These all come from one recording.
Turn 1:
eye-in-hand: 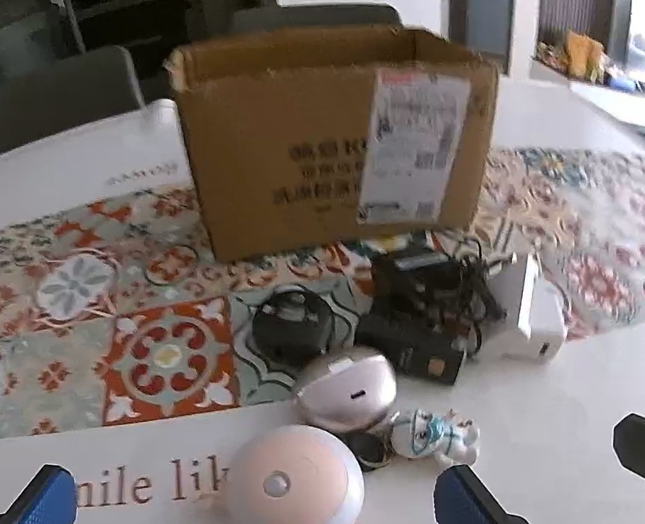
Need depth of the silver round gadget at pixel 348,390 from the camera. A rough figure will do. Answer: 23 cm
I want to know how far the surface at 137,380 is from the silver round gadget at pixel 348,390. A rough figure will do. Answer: 15 cm
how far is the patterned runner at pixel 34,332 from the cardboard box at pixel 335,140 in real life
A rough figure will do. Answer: 29 cm
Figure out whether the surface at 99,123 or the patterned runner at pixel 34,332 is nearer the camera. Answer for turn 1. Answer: The patterned runner at pixel 34,332
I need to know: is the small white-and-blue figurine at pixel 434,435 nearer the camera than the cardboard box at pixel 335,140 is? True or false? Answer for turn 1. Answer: True
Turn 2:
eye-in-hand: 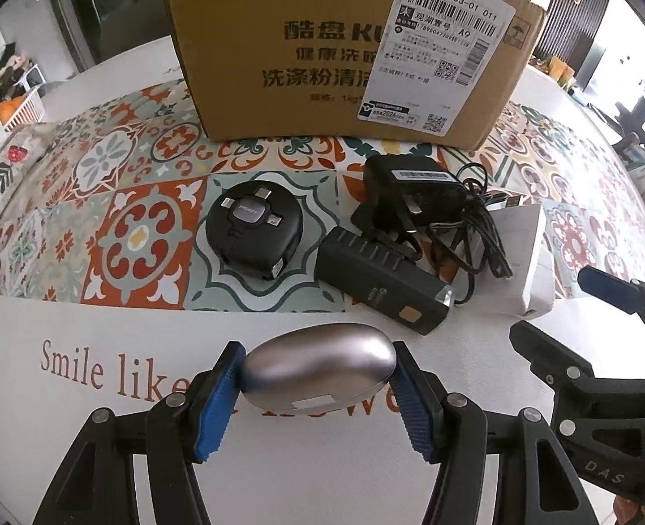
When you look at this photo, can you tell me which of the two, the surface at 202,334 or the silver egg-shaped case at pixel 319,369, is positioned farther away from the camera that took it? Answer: The surface at 202,334
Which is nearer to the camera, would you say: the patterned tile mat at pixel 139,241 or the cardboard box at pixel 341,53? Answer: The cardboard box
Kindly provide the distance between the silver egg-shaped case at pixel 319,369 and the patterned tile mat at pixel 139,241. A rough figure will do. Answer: 15 cm
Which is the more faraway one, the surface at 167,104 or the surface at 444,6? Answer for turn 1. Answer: The surface at 444,6
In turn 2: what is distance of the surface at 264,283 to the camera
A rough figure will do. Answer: 15 cm
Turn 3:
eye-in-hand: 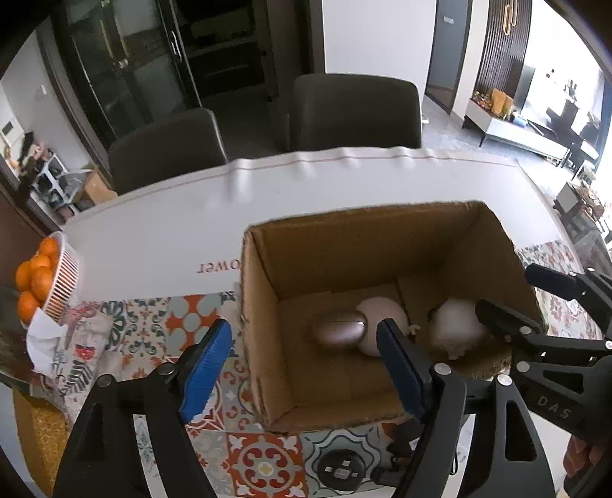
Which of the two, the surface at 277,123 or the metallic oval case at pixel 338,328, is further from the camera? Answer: The surface at 277,123
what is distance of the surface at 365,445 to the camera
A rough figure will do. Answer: 20 cm
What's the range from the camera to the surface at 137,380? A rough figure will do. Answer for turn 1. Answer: 27 cm
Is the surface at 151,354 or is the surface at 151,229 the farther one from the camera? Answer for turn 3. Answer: The surface at 151,229
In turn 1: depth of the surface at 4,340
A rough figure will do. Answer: 30 cm
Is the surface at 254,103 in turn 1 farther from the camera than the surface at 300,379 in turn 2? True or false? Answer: True
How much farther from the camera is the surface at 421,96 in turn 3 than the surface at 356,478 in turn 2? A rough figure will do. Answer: 98 cm
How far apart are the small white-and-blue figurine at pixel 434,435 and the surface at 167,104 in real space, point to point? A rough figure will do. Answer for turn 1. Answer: 65 cm
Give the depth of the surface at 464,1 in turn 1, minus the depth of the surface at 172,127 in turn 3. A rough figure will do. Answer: 271 cm
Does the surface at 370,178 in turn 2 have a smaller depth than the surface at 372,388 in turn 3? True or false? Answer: True
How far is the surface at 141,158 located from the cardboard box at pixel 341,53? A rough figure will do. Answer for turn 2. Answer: 19 cm
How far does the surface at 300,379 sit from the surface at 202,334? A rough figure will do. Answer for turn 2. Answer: 8 cm
